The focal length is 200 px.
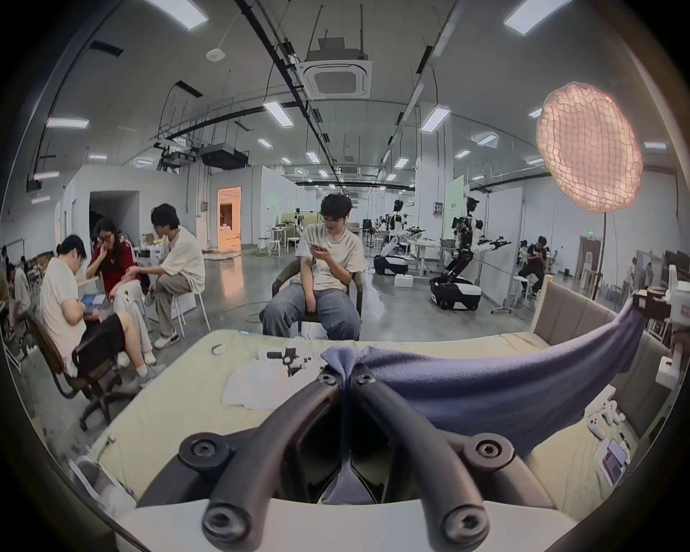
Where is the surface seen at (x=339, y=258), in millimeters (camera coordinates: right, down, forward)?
(-47, -132, 1461)

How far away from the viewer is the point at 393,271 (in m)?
3.965

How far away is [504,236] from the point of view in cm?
240.6

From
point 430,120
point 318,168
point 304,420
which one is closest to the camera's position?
point 304,420

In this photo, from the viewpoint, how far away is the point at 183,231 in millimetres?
1345

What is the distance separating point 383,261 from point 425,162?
11.997 ft

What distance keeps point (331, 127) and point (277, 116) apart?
3.261 meters

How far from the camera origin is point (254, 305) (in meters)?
2.431

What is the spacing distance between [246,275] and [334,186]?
5.093 m

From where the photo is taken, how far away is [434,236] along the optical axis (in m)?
5.485

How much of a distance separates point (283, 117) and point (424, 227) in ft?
15.259

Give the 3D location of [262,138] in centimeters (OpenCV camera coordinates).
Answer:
(-292.6, -490.2, 575.8)

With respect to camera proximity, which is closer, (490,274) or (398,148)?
(490,274)

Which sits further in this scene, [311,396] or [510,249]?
[510,249]

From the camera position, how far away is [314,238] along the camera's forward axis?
144.3 cm

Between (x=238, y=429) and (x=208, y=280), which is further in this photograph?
(x=208, y=280)

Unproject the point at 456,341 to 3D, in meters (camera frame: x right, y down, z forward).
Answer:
(0.599, 0.352, 0.957)

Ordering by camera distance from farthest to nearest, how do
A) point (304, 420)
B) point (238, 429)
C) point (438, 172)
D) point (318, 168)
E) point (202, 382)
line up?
point (318, 168) → point (438, 172) → point (202, 382) → point (238, 429) → point (304, 420)

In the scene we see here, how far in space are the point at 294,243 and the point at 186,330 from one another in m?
5.933

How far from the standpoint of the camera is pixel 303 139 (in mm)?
6092

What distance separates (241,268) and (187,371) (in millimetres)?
4035

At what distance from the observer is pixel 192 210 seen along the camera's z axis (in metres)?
5.507

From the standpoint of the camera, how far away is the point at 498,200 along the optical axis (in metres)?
2.483
